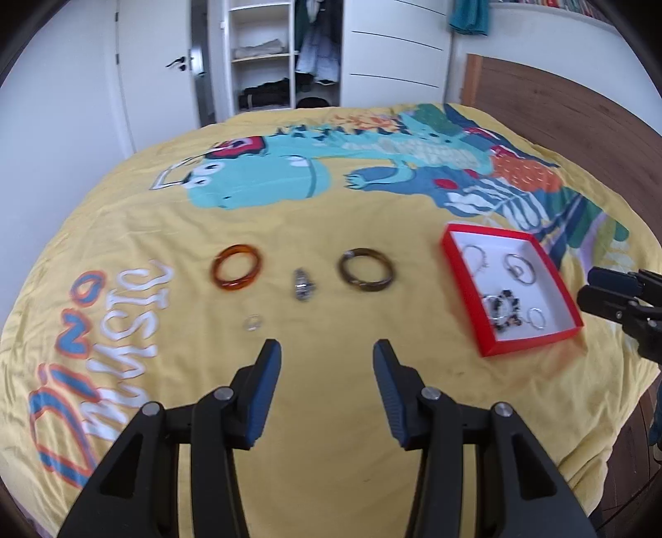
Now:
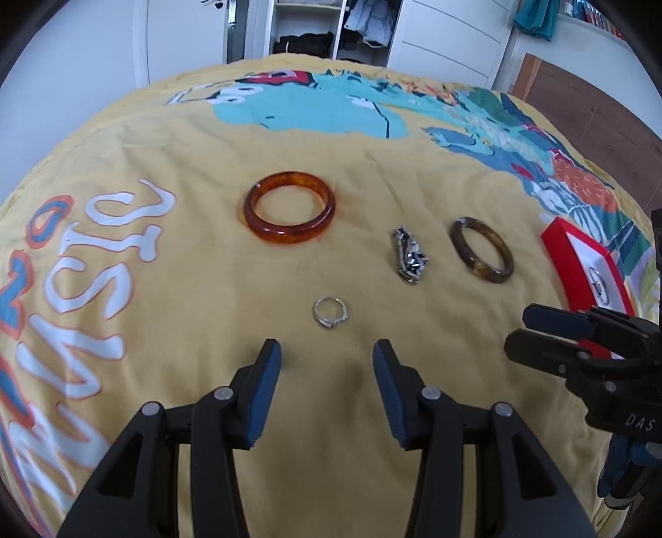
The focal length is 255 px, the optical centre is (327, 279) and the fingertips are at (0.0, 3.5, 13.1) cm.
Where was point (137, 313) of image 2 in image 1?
[162, 334]
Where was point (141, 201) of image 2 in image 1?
[154, 274]
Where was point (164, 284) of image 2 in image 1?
[174, 318]
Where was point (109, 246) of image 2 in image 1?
[140, 302]
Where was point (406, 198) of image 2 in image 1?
[308, 247]
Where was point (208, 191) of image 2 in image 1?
[191, 264]
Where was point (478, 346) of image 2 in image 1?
[348, 340]
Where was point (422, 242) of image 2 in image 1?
[314, 275]
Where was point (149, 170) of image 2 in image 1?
[153, 251]
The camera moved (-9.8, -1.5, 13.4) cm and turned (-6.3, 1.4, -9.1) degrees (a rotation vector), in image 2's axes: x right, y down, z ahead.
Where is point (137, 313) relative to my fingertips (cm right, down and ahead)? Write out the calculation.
In image 1: (162, 334)
Lens distortion: significant, but it mostly cancels in the depth
With the camera's turn undone = (162, 334) rotated by (6.3, -1.4, 9.1) degrees = (151, 279)
Disparity in y = 279 - 313 = -34 px
Pixels from centre = 279 - 279 = 0 px
Depth = (focal length · move down - pixels from centre · move ahead) / disparity = (255 · (-1.5) - 0 · 13.4) / (-34) = (-382.5 - 0) / (-34) = -382.5 / (-34) = 11.2 cm
Right of the camera ≈ -10.6 cm
Down from the camera ≈ 1.9 cm
From the fingertips = (right, down, depth) - fingertips = (-10.6, 1.9, 11.2) - (0.0, 3.5, 13.1) = (-10.6, -1.6, -1.9) cm
Between the fingers? no
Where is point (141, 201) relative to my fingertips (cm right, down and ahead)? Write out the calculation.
In image 1: (154, 274)
Lens distortion: too large to triangulate
Estimated depth ≈ 17.1 cm
Right of the camera ≈ -16.2 cm
Down from the camera ≈ -6.8 cm
From the fingertips = (right, down, depth) - fingertips = (-16.2, -6.8, 17.1) - (0.0, 3.5, 13.1) = (-16.2, -10.3, 4.0) cm
Between the fingers? no
